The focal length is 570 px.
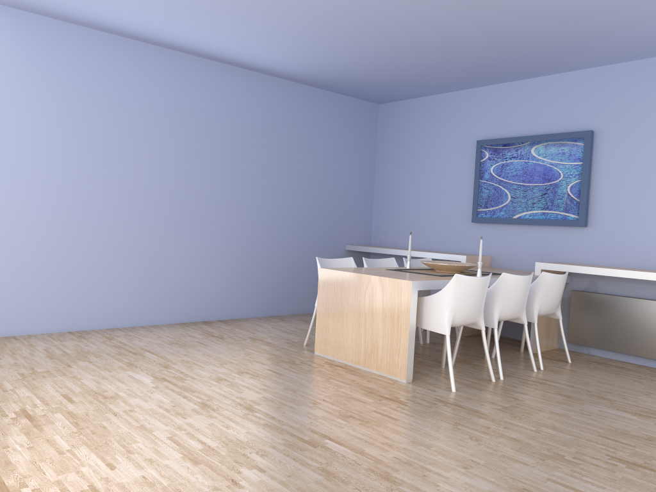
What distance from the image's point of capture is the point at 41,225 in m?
4.86

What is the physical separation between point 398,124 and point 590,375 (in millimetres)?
3891

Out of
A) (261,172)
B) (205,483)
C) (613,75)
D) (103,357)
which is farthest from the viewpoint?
(261,172)

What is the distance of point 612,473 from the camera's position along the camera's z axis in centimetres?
263

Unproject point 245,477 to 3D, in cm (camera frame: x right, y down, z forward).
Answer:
(-35, 97, 237)

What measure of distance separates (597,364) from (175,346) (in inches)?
142

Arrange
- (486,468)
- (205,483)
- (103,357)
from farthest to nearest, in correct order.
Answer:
(103,357)
(486,468)
(205,483)

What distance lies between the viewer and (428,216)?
6.81 m

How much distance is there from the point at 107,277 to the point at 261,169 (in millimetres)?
2023

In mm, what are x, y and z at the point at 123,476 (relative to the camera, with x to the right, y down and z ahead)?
(-835, 943, 2319)

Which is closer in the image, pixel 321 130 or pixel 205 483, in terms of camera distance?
pixel 205 483

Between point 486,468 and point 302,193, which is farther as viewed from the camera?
point 302,193

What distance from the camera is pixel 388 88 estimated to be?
659cm

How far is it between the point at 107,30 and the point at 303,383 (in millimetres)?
3581

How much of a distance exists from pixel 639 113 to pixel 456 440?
146 inches

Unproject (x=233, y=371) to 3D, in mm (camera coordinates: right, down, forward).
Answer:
(-669, 892, 4024)

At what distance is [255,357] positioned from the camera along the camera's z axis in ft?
14.7

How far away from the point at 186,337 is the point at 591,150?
4.12m

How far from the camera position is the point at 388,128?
732 cm

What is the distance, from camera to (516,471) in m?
2.59

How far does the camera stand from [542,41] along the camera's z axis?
473 centimetres

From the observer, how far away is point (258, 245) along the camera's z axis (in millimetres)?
6344

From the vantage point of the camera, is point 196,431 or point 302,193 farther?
point 302,193
